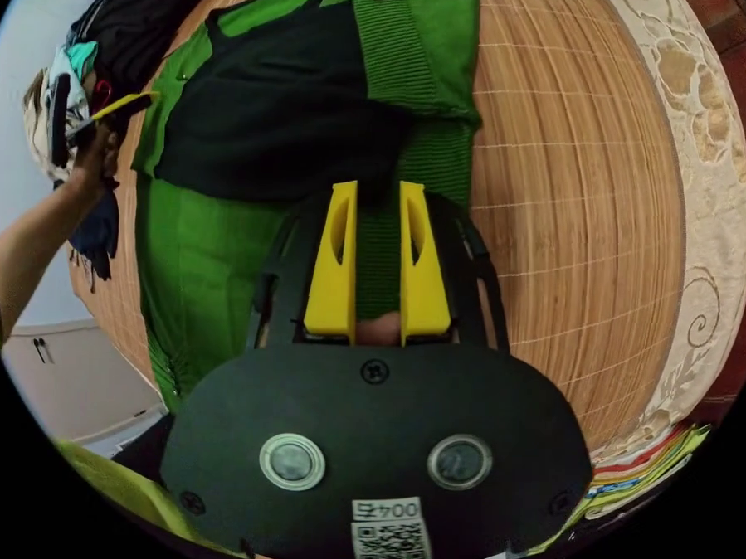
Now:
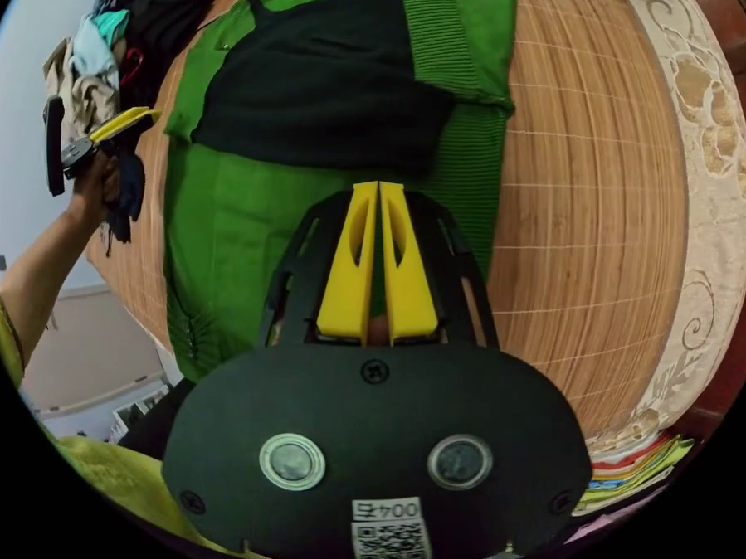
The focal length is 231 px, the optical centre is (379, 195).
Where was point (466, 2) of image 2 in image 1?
[422, 7]
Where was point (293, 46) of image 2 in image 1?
[245, 72]
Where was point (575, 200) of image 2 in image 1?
[559, 216]
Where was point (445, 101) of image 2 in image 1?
[402, 119]
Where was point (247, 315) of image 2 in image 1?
[220, 356]
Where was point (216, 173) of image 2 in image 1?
[178, 210]
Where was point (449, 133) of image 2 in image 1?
[408, 156]
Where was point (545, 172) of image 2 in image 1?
[522, 188]
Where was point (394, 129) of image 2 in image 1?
[347, 156]
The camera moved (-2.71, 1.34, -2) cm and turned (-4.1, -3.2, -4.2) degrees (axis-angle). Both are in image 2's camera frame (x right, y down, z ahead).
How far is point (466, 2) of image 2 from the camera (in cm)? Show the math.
Match in image 1: (422, 7)
Lens distortion: too large to triangulate
Depth: about 19.2 cm
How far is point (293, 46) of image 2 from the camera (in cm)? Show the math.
Match in image 1: (245, 72)
Lens distortion: too large to triangulate
Depth: about 23.5 cm
